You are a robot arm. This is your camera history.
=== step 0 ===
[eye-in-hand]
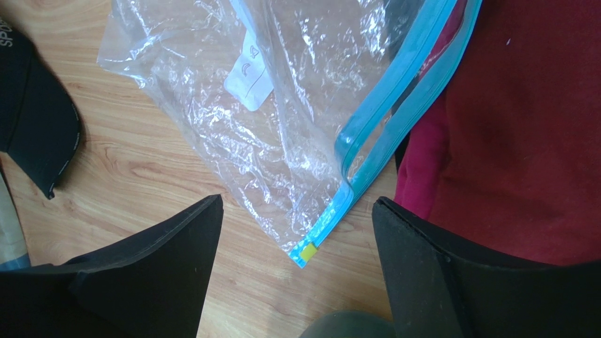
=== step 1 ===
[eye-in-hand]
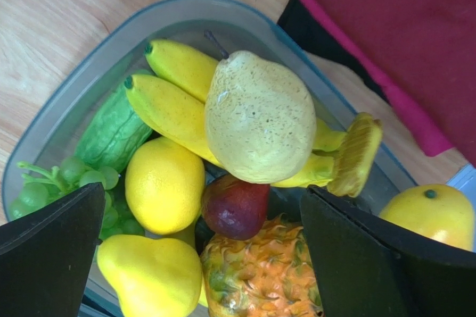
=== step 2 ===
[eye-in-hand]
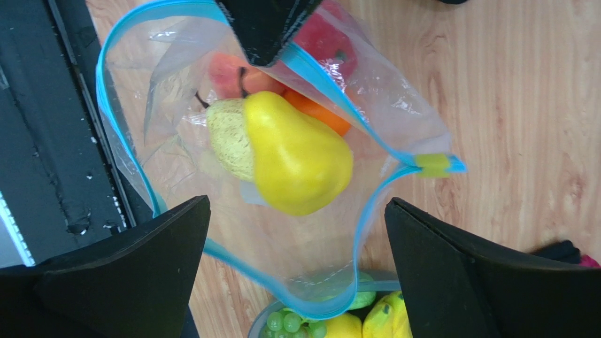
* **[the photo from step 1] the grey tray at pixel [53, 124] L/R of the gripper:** Left.
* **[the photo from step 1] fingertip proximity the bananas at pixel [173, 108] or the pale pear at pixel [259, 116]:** The pale pear.
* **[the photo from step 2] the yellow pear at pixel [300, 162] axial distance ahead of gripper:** 0.03 m.
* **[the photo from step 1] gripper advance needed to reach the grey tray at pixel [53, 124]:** 0.08 m.
